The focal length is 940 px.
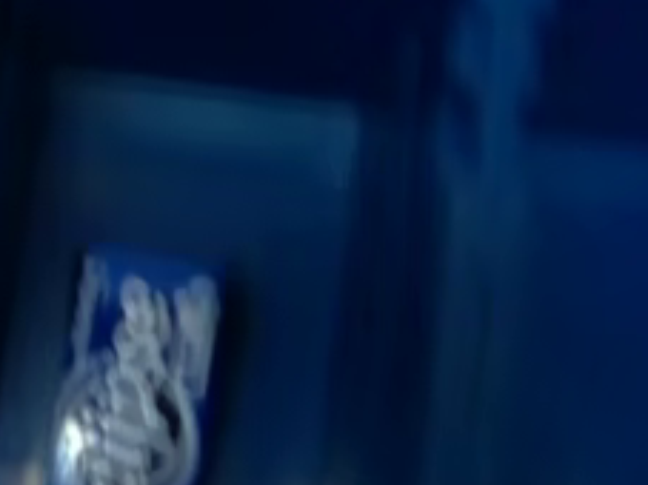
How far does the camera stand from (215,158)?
237 millimetres

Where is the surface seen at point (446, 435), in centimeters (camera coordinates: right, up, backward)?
(1.9, -3.1, -15.3)

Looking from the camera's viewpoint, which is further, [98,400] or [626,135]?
[626,135]

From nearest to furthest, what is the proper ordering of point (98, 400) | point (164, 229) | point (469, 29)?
point (469, 29) < point (98, 400) < point (164, 229)

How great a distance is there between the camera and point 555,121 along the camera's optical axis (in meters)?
0.242

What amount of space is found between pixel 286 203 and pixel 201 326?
0.048m

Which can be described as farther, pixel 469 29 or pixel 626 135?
pixel 626 135

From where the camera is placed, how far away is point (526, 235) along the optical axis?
0.245 metres

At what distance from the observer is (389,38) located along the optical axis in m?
0.209

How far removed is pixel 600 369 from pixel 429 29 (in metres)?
0.099

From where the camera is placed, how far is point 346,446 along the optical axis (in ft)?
0.676

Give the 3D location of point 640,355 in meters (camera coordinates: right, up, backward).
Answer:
(0.074, -0.028, -0.244)

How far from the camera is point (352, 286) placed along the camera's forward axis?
22.5cm

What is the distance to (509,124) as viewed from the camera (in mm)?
166

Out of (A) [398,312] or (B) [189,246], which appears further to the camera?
(B) [189,246]

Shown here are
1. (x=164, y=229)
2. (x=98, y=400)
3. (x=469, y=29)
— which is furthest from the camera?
(x=164, y=229)

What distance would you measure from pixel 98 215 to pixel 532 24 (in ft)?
0.357

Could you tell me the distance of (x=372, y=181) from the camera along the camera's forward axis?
0.735 ft

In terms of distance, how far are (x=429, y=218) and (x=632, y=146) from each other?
101 millimetres

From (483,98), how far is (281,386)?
0.300 feet

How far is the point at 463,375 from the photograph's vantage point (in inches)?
6.11

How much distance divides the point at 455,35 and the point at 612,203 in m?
0.095

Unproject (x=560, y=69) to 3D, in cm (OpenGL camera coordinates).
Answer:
(4.9, 3.7, -21.9)
